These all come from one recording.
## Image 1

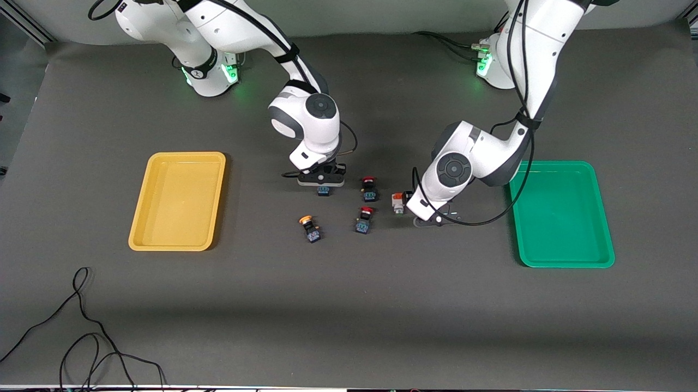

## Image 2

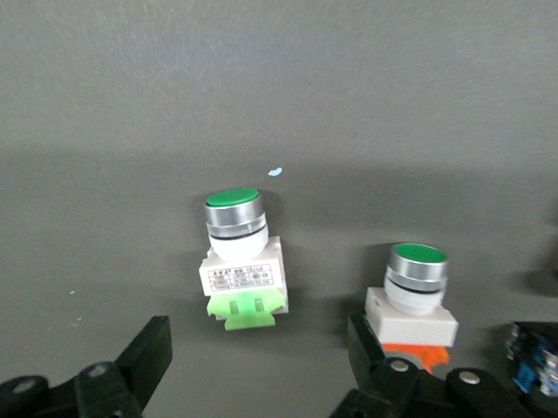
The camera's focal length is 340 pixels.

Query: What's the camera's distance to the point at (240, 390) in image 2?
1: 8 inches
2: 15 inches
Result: 1
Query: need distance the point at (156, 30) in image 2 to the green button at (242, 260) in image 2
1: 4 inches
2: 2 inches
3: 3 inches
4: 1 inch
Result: 1
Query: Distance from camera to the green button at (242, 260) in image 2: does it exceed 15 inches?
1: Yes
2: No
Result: 2
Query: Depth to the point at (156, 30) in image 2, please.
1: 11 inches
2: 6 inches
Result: 2
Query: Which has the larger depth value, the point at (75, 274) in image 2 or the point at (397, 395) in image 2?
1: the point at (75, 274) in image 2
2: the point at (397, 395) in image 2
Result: 1
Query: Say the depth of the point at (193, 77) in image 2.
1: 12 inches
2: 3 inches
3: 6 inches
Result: 3
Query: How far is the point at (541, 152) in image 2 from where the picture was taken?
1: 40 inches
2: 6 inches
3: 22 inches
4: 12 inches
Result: 2
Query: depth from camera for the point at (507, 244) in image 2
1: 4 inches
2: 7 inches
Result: 2
